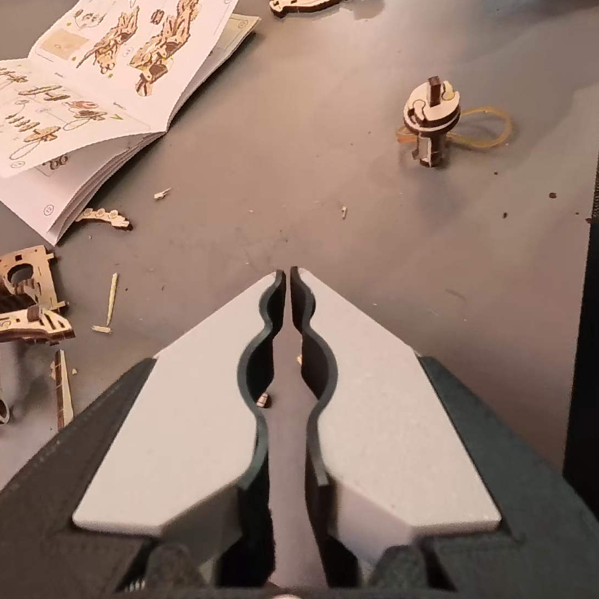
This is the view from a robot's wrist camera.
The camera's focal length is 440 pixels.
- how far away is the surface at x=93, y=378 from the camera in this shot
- Approximately 7.6 inches.
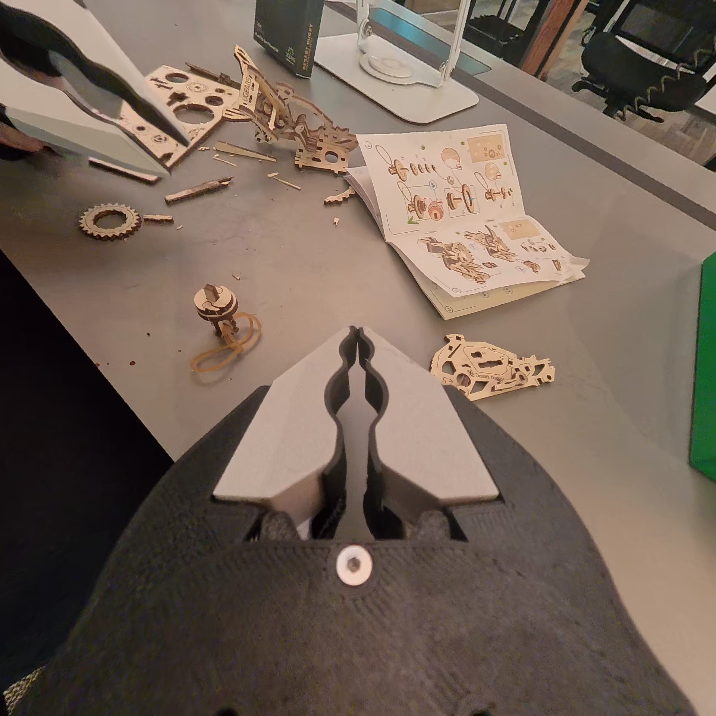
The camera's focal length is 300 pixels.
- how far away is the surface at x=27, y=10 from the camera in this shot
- Approximately 5.6 inches.
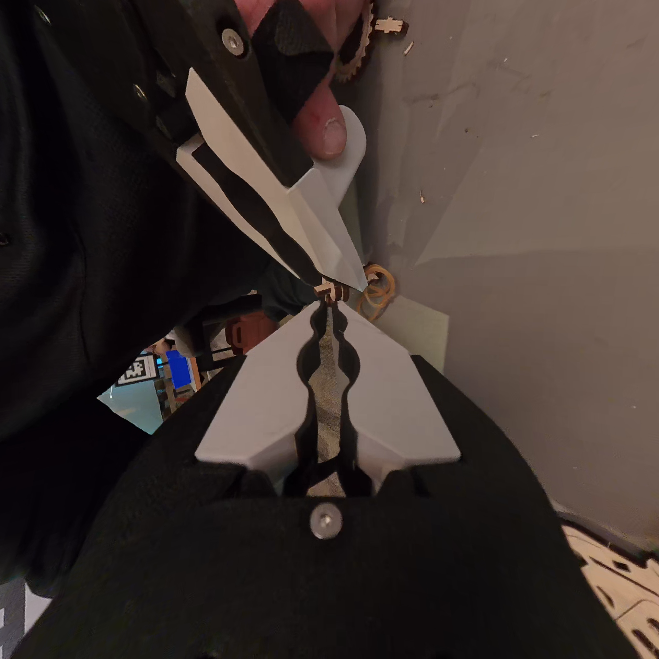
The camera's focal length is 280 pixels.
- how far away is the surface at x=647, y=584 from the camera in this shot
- Approximately 3.4 inches.
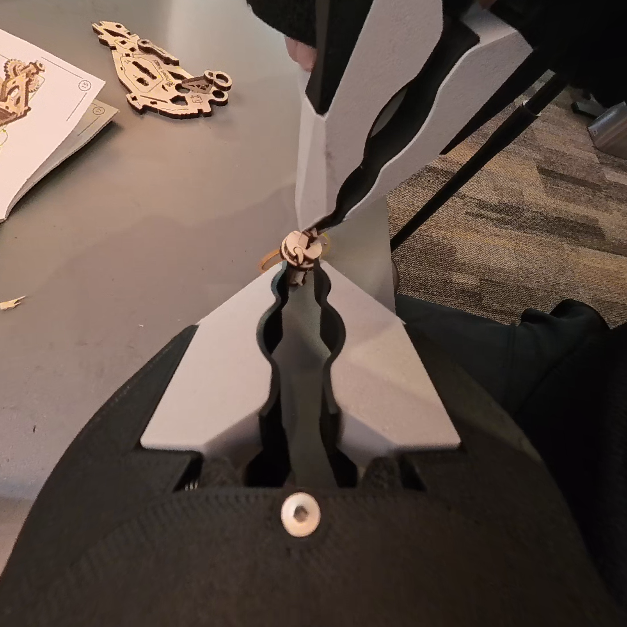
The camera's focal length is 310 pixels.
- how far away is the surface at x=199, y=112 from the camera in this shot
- Approximately 7.8 inches.
